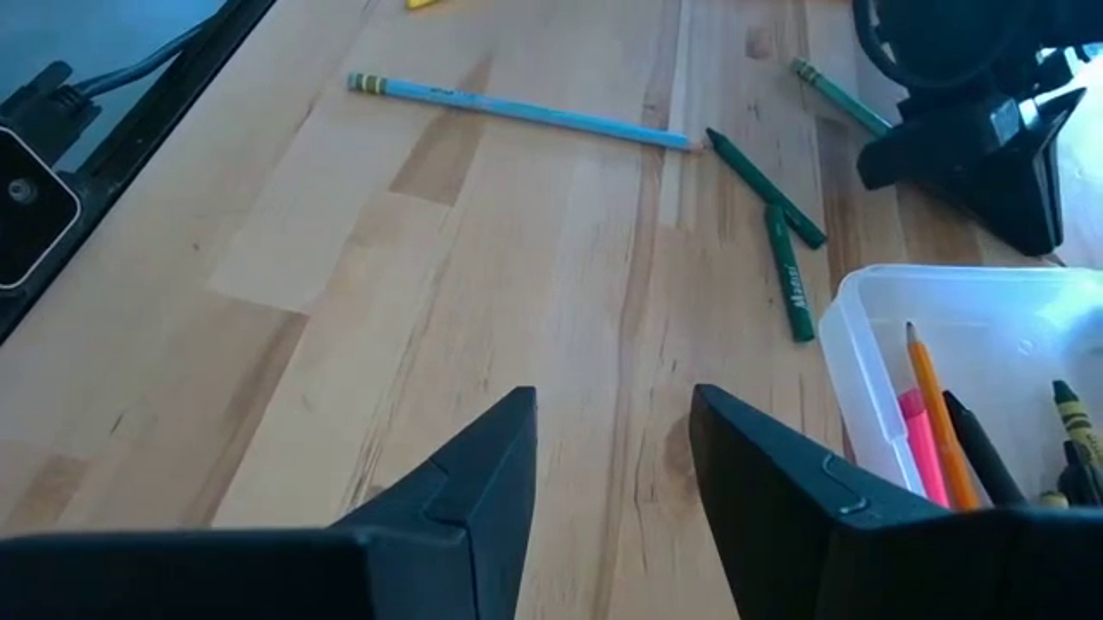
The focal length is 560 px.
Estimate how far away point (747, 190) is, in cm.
29.0
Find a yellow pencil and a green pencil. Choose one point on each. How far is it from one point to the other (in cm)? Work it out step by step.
Yellow pencil: pixel (955, 465), depth ≈ 21.9 cm
Green pencil: pixel (805, 229), depth ≈ 27.8 cm
Difference in the image plane ≈ 10.7 cm
Depth difference = 27.8 − 21.9 = 5.9 cm
Straight-line distance = √(difference in the image plane² + depth difference²) = √(10.7² + 5.9²) = 12.2 cm
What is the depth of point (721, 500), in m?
0.088
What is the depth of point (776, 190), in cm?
28.8
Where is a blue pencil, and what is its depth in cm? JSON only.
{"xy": [373, 85], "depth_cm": 28.0}
